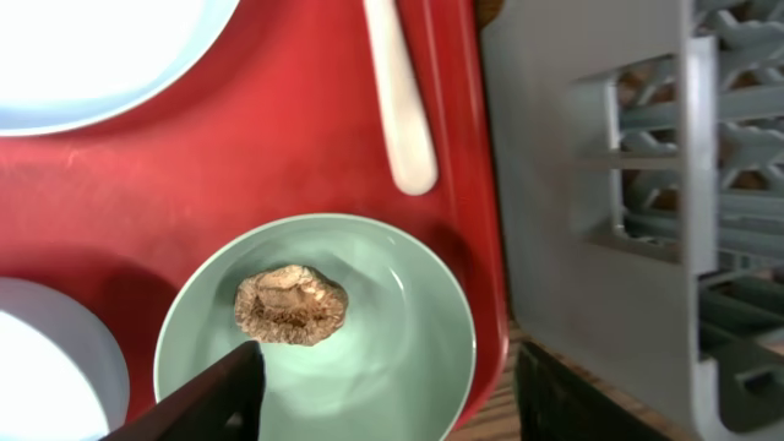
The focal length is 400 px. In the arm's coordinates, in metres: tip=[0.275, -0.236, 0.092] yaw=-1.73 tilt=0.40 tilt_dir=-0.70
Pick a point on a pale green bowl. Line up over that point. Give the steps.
Pale green bowl: pixel (422, 276)
Spot straight below the gripper: (347, 268)
Offset right in the picture ≈ 0.030 m
Offset up in the picture ≈ 0.001 m
Picture right, in the arm's axes = (cos(yaw), sin(yaw)) = (cos(-1.73), sin(-1.73)) = (-0.159, -0.987)
Picture up, in the arm's axes = (-sin(yaw), cos(yaw)) = (0.987, -0.159)
Move = offset right * picture right + offset up * picture up = 0.030 * (-0.159, -0.987) + 0.001 * (0.987, -0.159) = (-0.004, -0.030) m
Goal = tip + move = (0.275, -0.236) + (-0.004, -0.030) = (0.271, -0.266) m
Length of the move = sqrt((-0.004)^2 + (-0.030)^2) = 0.030 m
Lined up before moving (within 0.02 m)? 0.030 >= 0.02, so no
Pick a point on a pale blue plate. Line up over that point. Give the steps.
Pale blue plate: pixel (85, 49)
Spot straight below the gripper: (347, 268)
Offset right in the picture ≈ -0.103 m
Offset up in the picture ≈ 0.092 m
Picture right, in the arm's axes = (cos(yaw), sin(yaw)) = (cos(-1.73), sin(-1.73)) = (-0.159, -0.987)
Picture up, in the arm's axes = (-sin(yaw), cos(yaw)) = (0.987, -0.159)
Move = offset right * picture right + offset up * picture up = -0.103 * (-0.159, -0.987) + 0.092 * (0.987, -0.159) = (0.107, 0.087) m
Goal = tip + move = (0.275, -0.236) + (0.107, 0.087) = (0.382, -0.149) m
Length of the move = sqrt(0.107^2 + 0.087^2) = 0.138 m
Lined up before moving (within 0.02 m)? 0.138 >= 0.02, so no
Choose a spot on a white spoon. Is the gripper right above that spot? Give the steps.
White spoon: pixel (398, 99)
Spot straight below the gripper: (347, 268)
Offset right in the picture ≈ 0.022 m
Offset up in the picture ≈ 0.077 m
Picture right, in the arm's axes = (cos(yaw), sin(yaw)) = (cos(-1.73), sin(-1.73)) = (-0.159, -0.987)
Picture up, in the arm's axes = (-sin(yaw), cos(yaw)) = (0.987, -0.159)
Move = offset right * picture right + offset up * picture up = 0.022 * (-0.159, -0.987) + 0.077 * (0.987, -0.159) = (0.073, -0.034) m
Goal = tip + move = (0.275, -0.236) + (0.073, -0.034) = (0.348, -0.270) m
Length of the move = sqrt(0.073^2 + (-0.034)^2) = 0.081 m
Lined up (within 0.02 m)? 0.081 >= 0.02, so no
